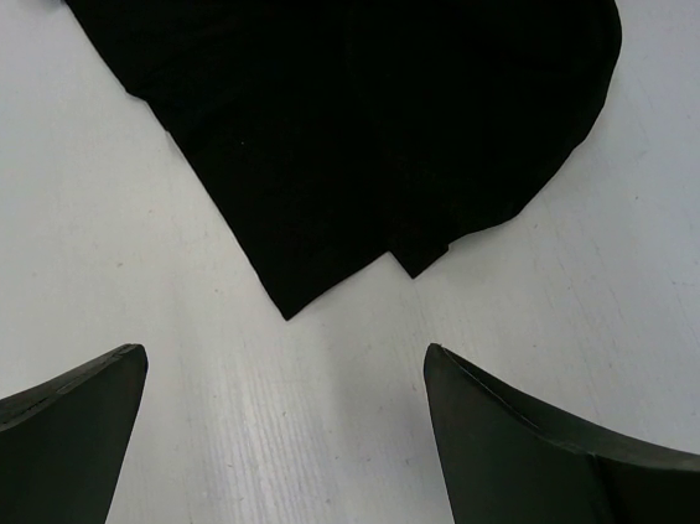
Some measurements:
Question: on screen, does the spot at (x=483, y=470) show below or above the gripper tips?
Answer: The spot at (x=483, y=470) appears below the gripper tips in the photo.

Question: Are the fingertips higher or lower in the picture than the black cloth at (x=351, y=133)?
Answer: In the picture, the fingertips appear lower than the black cloth at (x=351, y=133).

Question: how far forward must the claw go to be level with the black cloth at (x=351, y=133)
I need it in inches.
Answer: Approx. 7.2 in.

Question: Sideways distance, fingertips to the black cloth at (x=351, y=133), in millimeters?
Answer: Probably 33 mm to the right.

